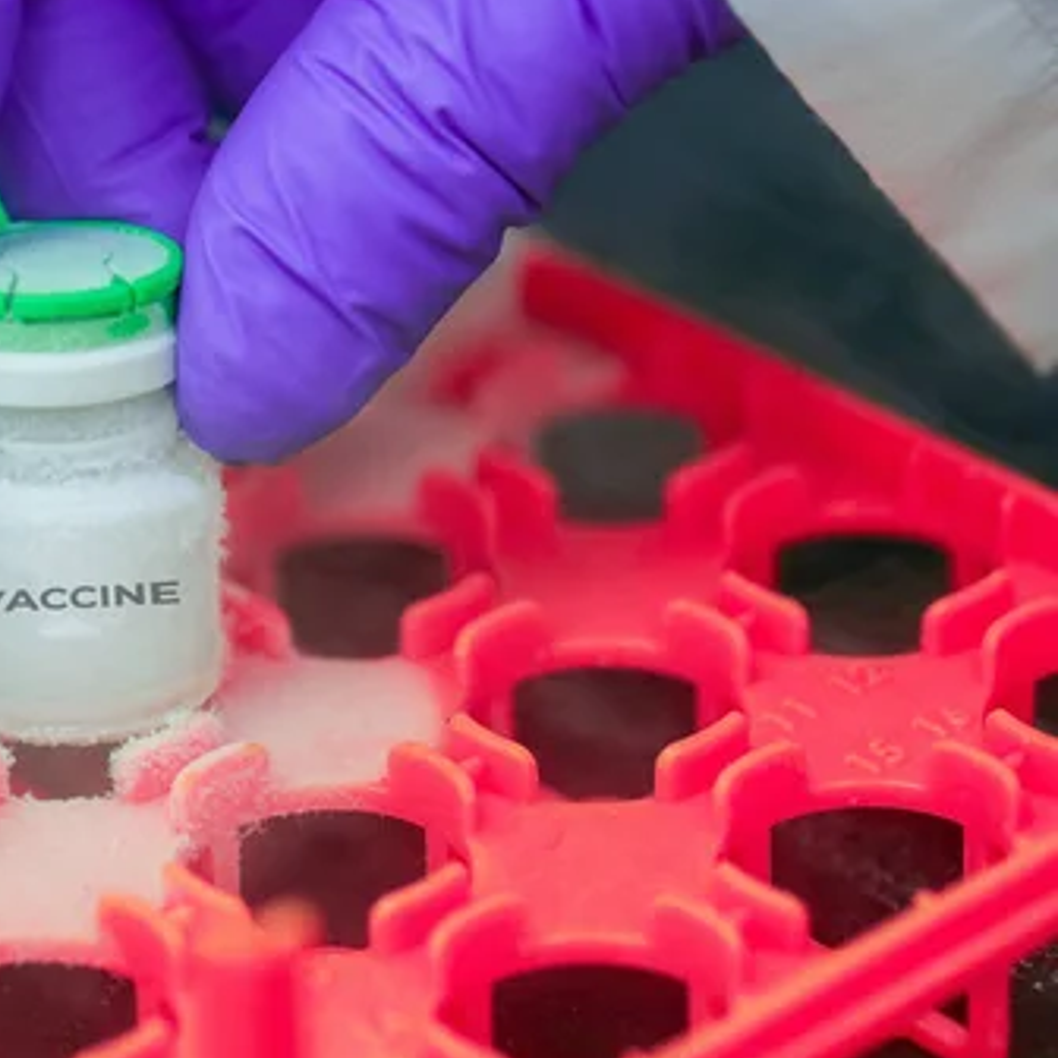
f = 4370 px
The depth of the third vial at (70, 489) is 34cm.
